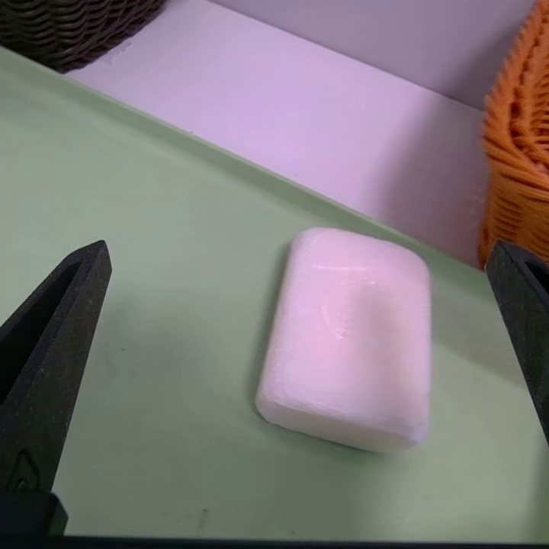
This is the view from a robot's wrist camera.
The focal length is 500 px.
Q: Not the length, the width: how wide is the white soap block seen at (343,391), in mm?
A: 58 millimeters.
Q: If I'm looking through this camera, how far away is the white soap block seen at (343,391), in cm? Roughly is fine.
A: 17 centimeters.
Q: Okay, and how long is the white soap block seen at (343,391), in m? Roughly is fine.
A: 0.08 meters.
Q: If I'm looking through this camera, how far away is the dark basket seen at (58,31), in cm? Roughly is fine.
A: 28 centimeters.
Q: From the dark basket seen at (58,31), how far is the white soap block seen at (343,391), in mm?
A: 251 millimeters.
